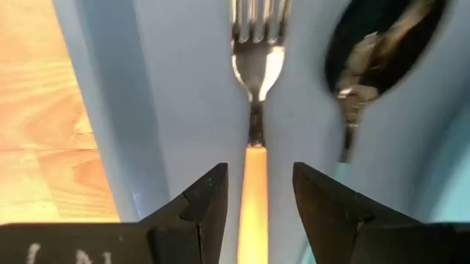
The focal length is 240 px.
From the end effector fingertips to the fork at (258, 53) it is 5.5 centimetres.
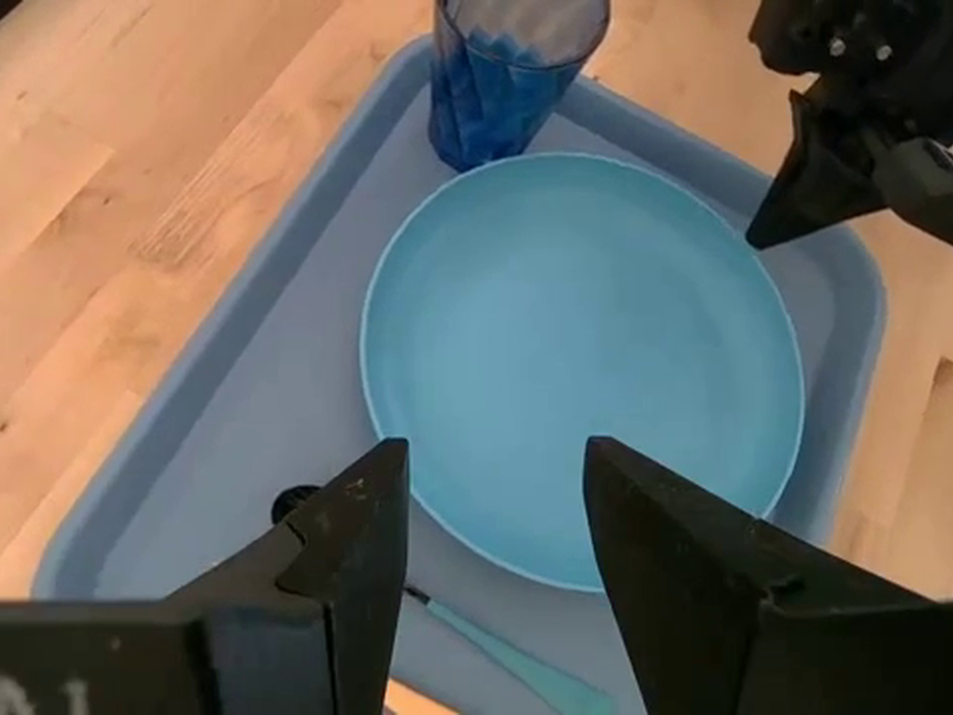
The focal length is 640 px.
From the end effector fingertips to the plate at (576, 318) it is 28.3 centimetres.
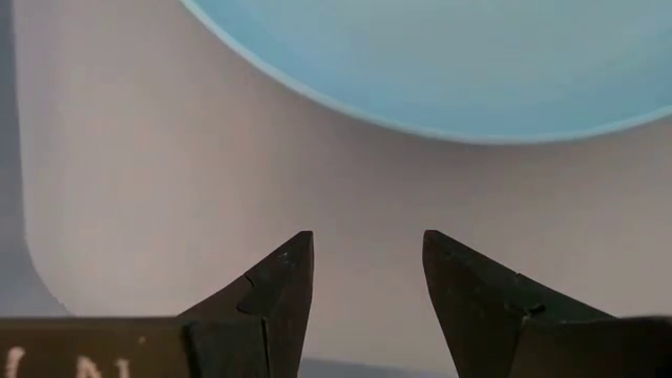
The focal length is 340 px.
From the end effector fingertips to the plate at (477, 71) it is 7.8 centimetres.
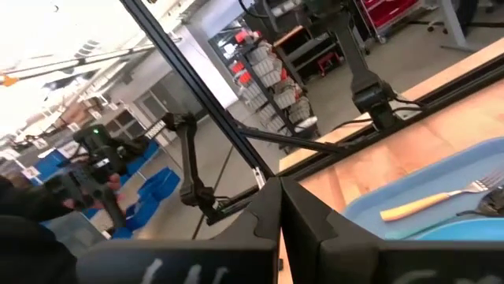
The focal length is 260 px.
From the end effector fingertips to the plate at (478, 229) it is 40.1 centimetres.
